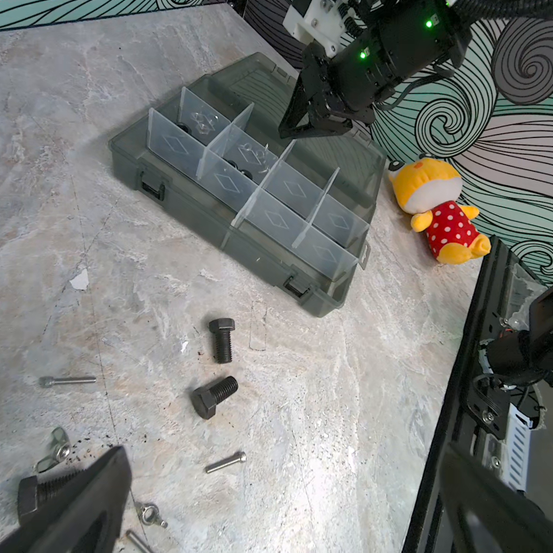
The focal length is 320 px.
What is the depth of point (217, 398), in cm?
29.4
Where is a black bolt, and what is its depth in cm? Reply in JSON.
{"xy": [207, 396], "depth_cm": 28.4}
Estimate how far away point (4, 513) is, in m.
0.22
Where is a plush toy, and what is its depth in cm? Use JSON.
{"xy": [427, 180], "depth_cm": 52.6}
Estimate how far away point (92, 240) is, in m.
0.33
